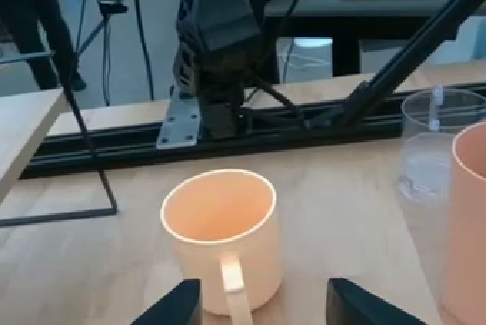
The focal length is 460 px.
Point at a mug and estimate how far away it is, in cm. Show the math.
Position in the image: (217, 211)
Edge pixels: (204, 173), (260, 305)
Span in pixels = √((260 - 204)² + (305 - 173)²) = 143 px
Actual span ≈ 11.2 cm
Distance = focal length × actual span / span in pixels = 460 × 11.2 / 143 = 36.0 cm
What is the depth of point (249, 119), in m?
0.564
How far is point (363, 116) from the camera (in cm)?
52.0
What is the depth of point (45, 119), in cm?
37.7
